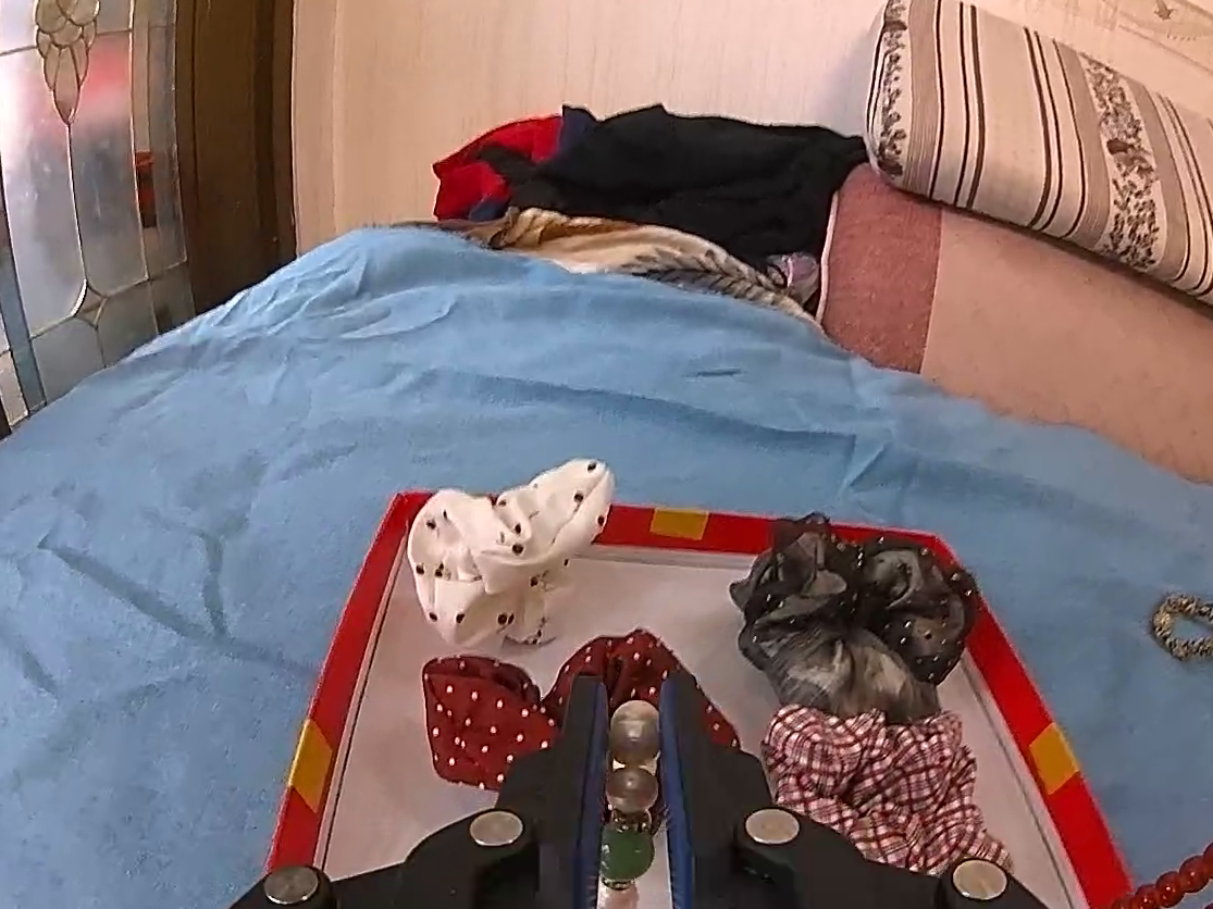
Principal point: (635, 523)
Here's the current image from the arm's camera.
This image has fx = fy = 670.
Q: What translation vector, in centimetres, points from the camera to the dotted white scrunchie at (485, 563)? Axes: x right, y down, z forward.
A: [-4.7, 1.2, 20.6]
